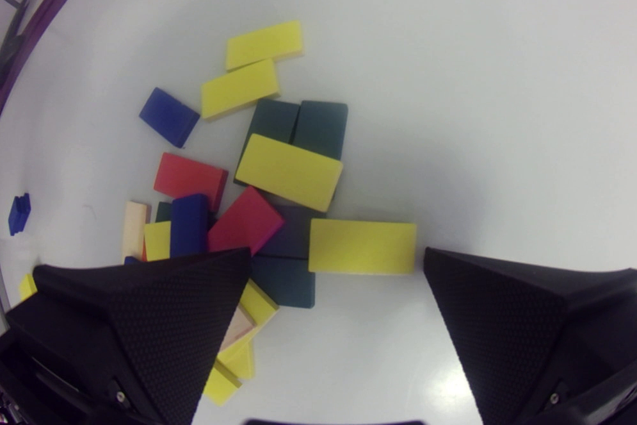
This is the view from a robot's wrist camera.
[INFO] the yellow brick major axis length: 4.2 centimetres
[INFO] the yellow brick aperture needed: 2.1 centimetres
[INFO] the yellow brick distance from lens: 11.2 centimetres
